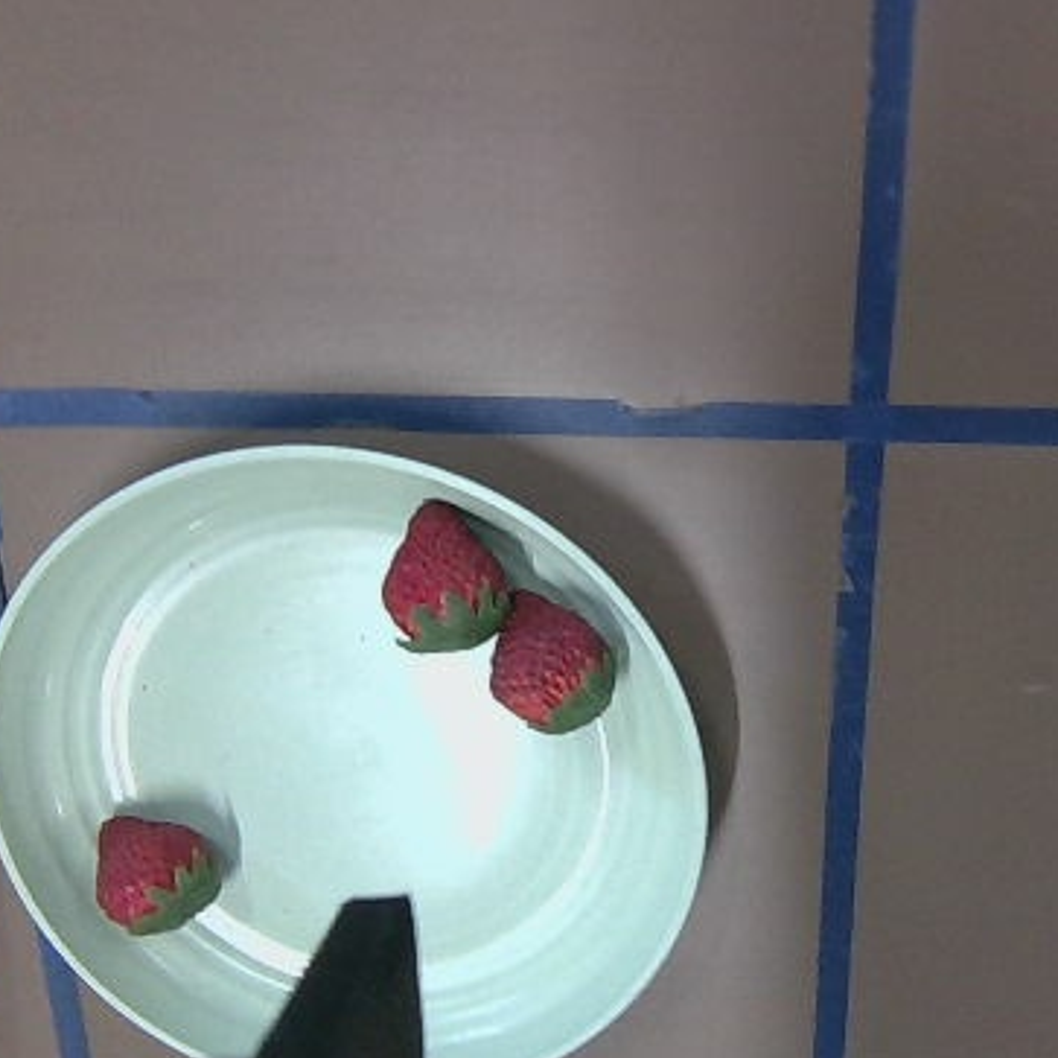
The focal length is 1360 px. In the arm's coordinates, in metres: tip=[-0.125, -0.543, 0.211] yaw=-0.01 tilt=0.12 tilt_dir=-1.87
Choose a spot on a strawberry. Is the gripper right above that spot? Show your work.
Strawberry: at (558, 668)
Where the gripper would land: (813, 496)
Offset right in the image ≈ -0.064 m
Offset up in the image ≈ -0.037 m
Image right, in the arm's axes = (cos(yaw), sin(yaw)) = (cos(-0.01), sin(-0.01)) = (1.000, -0.010)
Image up, in the arm's axes = (-sin(yaw), cos(yaw)) = (0.010, 1.000)
Move = offset right * image right + offset up * image up = -0.064 * (1.000, -0.010) + (-0.037) * (0.010, 1.000) = (-0.064, -0.036) m
Goal = tip + move = (-0.125, -0.543) + (-0.064, -0.036) = (-0.189, -0.579) m
Distance to move = sqrt((-0.064)^2 + (-0.036)^2) = 0.073 m
Lined up (within 0.02 m)? 0.073 >= 0.02, so no
